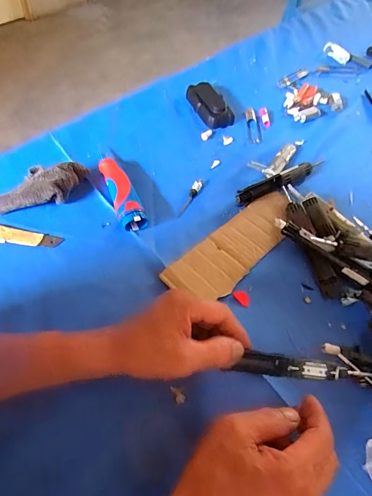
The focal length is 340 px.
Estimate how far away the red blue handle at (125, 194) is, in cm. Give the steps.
Edge pixels: (104, 158), (139, 230)
Actual span: about 11.0 cm
Span in the image = sqrt((139 - 104)^2 + (230 - 158)^2) = 80 px
Distance from the camera = focal length * actual span / span in the image = 340 * 11.0 / 80 = 46.8 cm
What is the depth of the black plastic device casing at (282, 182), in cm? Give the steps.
Edge pixels: (235, 199), (318, 164)
Actual span: about 13.0 cm
Span in the image = sqrt((318 - 235)^2 + (199 - 164)^2) = 90 px
Distance from the camera = focal length * actual span / span in the image = 340 * 13.0 / 90 = 49.1 cm
